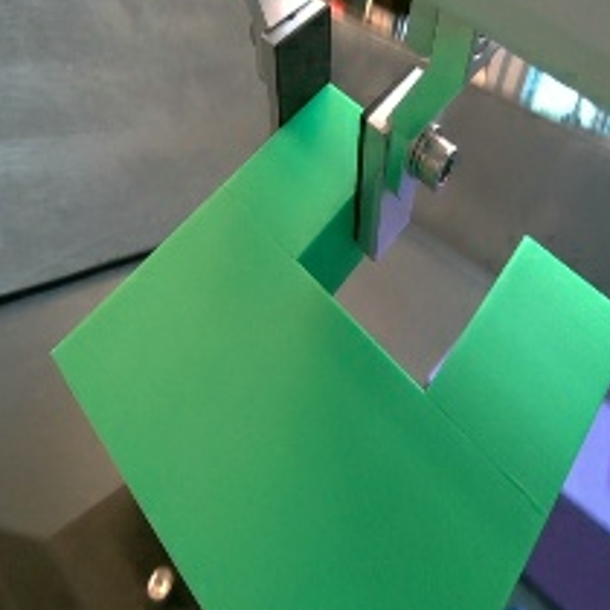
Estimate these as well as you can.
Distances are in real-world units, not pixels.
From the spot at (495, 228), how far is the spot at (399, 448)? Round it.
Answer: approx. 0.47 m
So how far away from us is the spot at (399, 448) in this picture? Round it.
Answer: approx. 0.10 m
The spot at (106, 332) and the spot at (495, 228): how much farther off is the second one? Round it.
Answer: approx. 0.40 m
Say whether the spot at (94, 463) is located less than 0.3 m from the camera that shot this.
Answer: yep
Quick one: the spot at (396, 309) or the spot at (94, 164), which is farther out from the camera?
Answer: the spot at (396, 309)
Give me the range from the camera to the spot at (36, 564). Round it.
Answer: approx. 0.18 m
